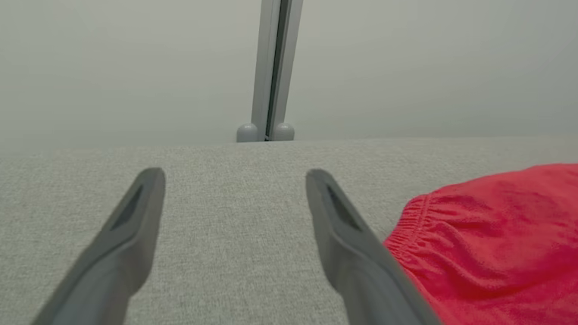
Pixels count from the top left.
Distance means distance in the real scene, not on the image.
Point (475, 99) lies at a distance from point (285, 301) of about 71 centimeters.
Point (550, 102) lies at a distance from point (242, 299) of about 87 centimeters.
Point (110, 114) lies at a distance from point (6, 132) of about 18 centimeters.
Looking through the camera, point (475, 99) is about 77 centimeters away.
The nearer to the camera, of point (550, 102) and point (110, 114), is point (110, 114).
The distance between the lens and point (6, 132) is 57 centimeters.
